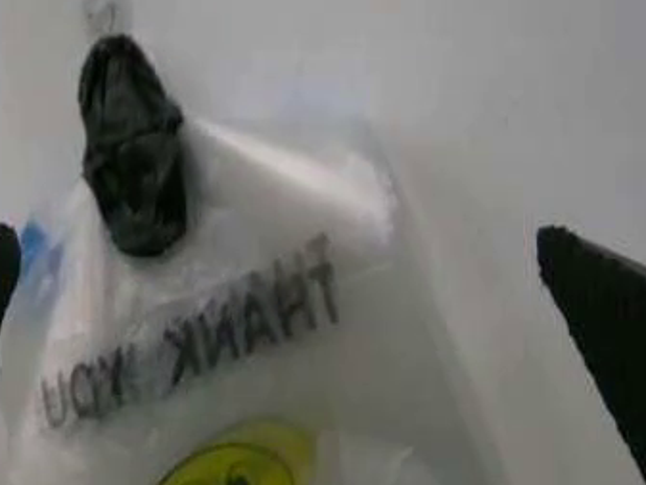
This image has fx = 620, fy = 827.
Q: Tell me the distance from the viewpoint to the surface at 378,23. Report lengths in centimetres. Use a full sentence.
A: The range from the camera to the surface at 378,23 is 42.6 centimetres.
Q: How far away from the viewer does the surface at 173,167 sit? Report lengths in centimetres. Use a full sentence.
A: In this image, the depth of the surface at 173,167 is roughly 41.0 centimetres.
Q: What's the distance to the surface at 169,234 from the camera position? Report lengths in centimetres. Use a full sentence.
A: The surface at 169,234 lies at roughly 41.7 centimetres from the camera.
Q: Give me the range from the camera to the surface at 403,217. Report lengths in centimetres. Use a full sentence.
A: From the lens, the surface at 403,217 is about 44.0 centimetres away.
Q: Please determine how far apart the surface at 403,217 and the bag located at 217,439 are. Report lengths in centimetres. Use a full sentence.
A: The surface at 403,217 and the bag located at 217,439 sit about 17.0 centimetres from each other.
